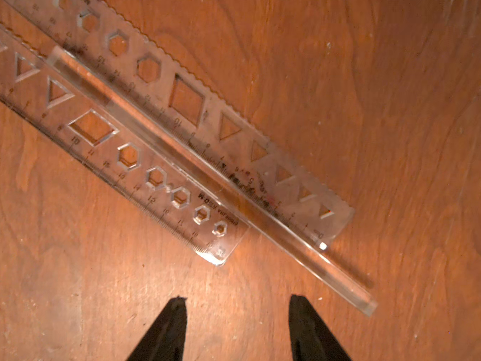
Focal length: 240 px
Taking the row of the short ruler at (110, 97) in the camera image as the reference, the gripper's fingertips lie below it.
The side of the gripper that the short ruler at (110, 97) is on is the left.
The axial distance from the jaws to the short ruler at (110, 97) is 7 centimeters.
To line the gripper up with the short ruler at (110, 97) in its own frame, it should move 7 centimeters to the left and 7 centimeters up.
